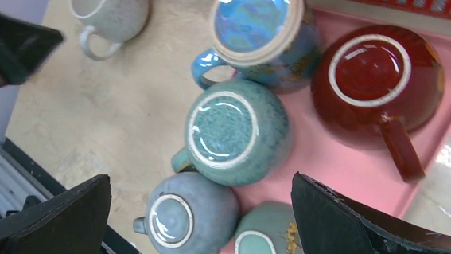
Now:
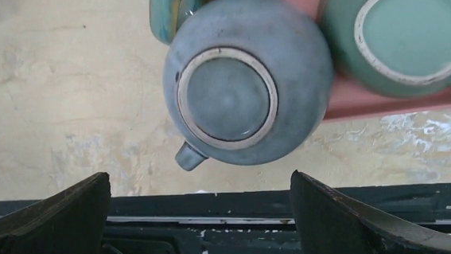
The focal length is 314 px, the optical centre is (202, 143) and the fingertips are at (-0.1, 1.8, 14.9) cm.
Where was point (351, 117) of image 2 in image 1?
out of view
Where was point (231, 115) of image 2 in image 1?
[168, 228]
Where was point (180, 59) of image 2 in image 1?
[168, 188]
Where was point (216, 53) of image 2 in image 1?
[181, 201]
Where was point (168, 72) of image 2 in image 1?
[160, 187]
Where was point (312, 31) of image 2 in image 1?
[226, 222]
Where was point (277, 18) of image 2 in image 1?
[213, 208]
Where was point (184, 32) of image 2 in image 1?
[179, 179]
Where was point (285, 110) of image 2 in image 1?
[188, 245]
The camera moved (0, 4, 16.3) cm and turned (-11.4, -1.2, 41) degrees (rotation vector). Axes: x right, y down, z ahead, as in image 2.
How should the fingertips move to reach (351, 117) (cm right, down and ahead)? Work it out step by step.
Match in image 1: out of view, so can't triangulate
Depth by eye ≈ 21.4 cm
Right of the camera = (x - centre x) × depth / focal length = (351 - 202) × 21.4 / 314 = 10.2 cm
Down from the camera = (y - centre y) × depth / focal length = (117 - 143) × 21.4 / 314 = -1.8 cm
Offset = (right, down, depth) - fingertips = (10.2, -1.8, 21.4) - (-0.1, 1.8, 14.9) = (10.3, -3.6, 6.5) cm
Would closing now pinch that exact spot? no
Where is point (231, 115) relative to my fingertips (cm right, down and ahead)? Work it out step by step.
Match in image 1: (168, 228)
Lens distortion: small
Without the rotation = (168, 228) rotated by (11.4, 1.2, -41) degrees = (216, 168)
Shift in y = 168 - 115 = 53 px
Pixels from centre = 168 - 143 = 25 px
Depth = (focal length × move down - pixels from centre × move ahead) / shift = (314 × 4 - 25 × 16.3) / 53 = (1256 - 407.5) / 53 = 848.5 / 53 = 16.0 cm
Right of the camera = (x - centre x) × depth / focal length = (231 - 202) × 16.0 / 314 = 1.5 cm
Down from the camera = (y - centre y) × depth / focal length = (115 - 143) × 16.0 / 314 = -1.4 cm
Offset = (right, down, depth) - fingertips = (1.5, -1.4, 16.0) - (-0.1, 1.8, 14.9) = (1.6, -3.2, 1.1) cm
Would closing now pinch that exact spot? no
